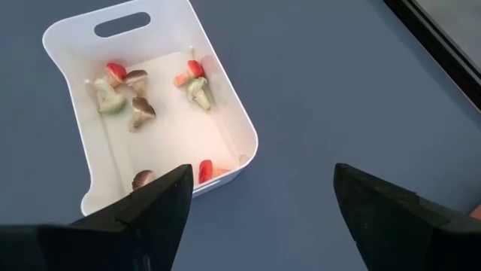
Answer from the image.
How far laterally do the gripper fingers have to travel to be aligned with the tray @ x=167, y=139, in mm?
left by 92 mm
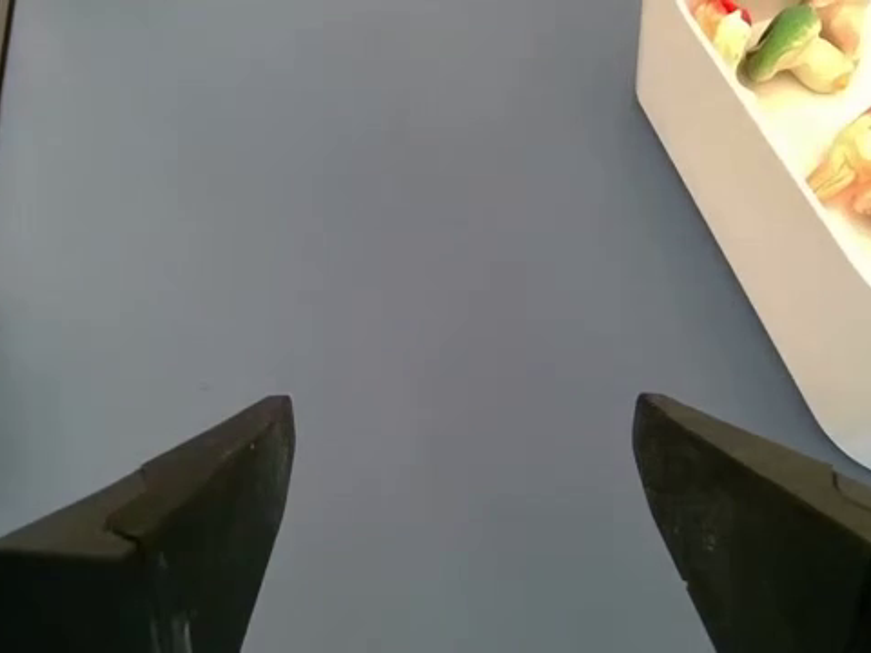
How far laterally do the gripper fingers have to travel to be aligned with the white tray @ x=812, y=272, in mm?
right by 92 mm
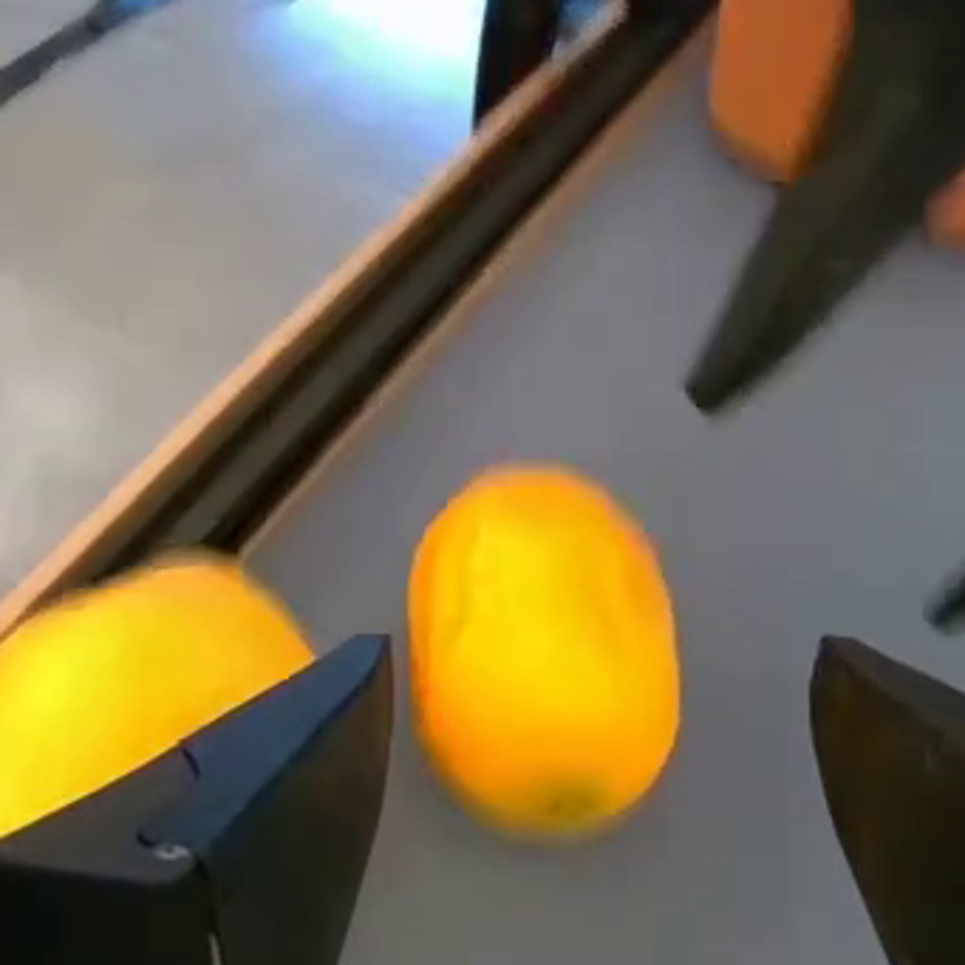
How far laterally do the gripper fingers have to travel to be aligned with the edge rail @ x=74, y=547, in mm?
left by 110 mm
